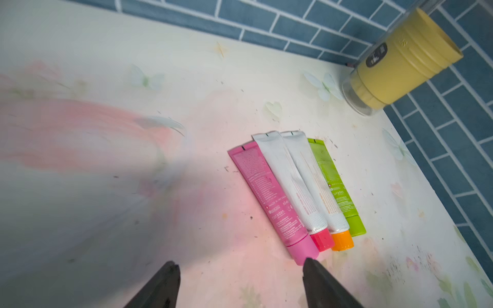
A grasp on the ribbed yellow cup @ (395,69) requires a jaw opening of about eleven centimetres.
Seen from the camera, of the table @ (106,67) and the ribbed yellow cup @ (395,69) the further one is the ribbed yellow cup.
